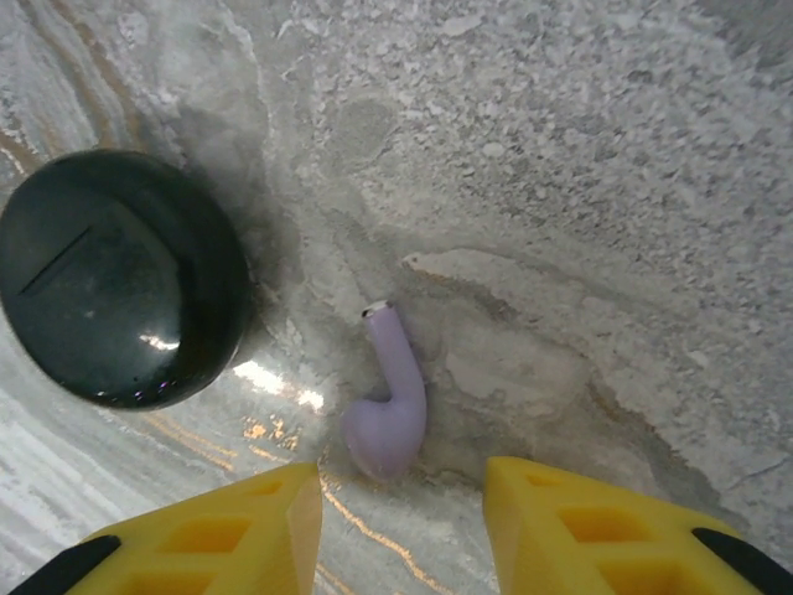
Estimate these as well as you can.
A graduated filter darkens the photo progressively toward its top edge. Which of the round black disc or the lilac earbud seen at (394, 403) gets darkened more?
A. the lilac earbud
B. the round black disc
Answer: B. the round black disc
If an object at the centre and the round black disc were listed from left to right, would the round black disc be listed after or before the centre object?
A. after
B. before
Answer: B. before
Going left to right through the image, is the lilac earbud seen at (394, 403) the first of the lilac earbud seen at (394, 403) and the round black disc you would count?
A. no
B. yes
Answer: A. no
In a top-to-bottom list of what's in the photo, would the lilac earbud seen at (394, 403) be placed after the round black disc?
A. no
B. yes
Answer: B. yes
